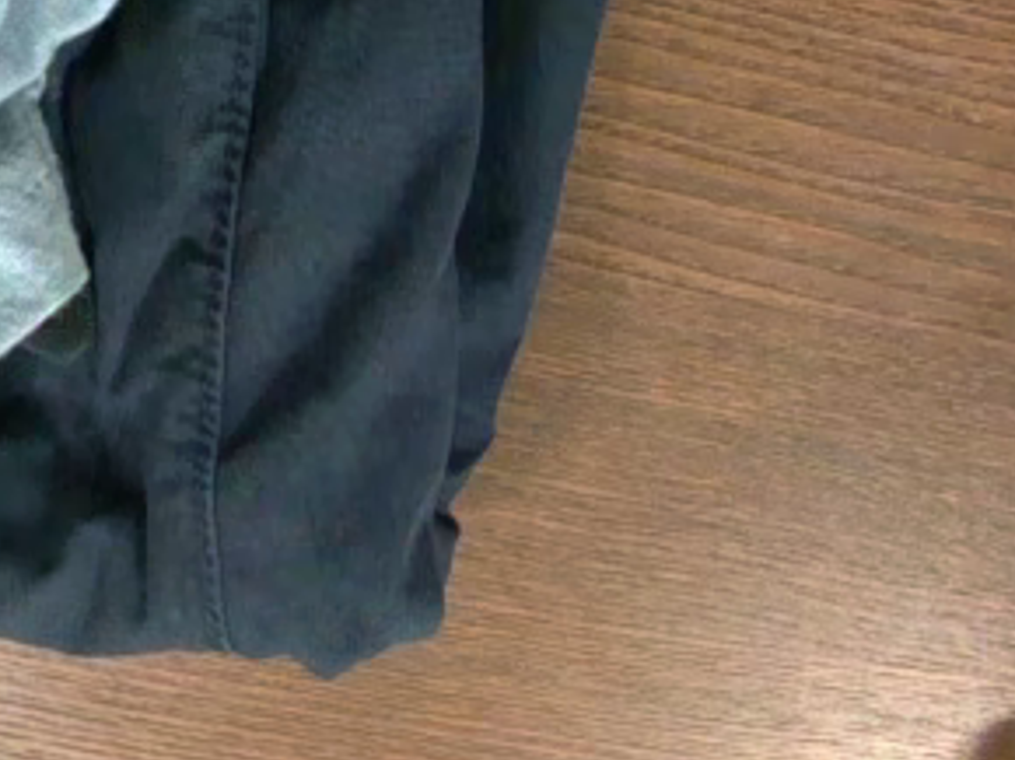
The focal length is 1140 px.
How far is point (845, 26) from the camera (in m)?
0.206
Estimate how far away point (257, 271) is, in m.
0.177
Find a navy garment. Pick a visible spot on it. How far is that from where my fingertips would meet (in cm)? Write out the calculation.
Where the fingertips would meet: pixel (476, 742), depth ~ 9.5 cm
Navy garment: pixel (183, 481), depth ~ 18.2 cm
Forward = object depth - fingertip depth = 18.2 - 9.5 = 8.7 cm
Right of the fingertips ~ -4.8 cm
Down from the fingertips ~ -1.1 cm
Total distance = sqrt(forward**2 + right**2 + down**2) = sqrt(8.7**2 + (-4.8)**2 + (-1.1)**2) = 10.0 cm
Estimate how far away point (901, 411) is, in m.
0.224
